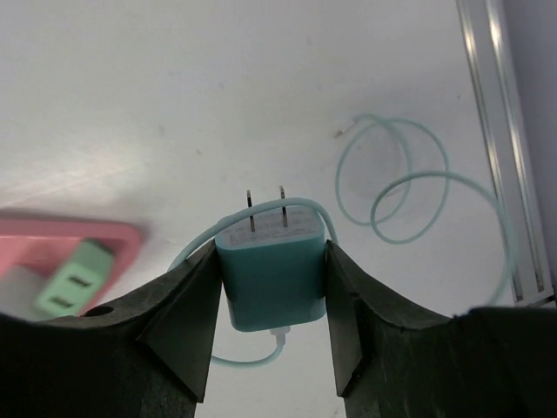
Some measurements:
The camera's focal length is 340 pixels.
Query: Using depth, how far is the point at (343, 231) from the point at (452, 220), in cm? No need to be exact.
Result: It's about 12 cm.
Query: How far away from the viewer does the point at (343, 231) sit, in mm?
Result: 327 mm or so.
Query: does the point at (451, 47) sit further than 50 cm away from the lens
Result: Nope
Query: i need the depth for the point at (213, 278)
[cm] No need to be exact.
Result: Close to 13 cm.
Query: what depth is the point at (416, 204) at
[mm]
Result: Estimated at 336 mm.
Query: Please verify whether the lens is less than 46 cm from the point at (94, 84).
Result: Yep
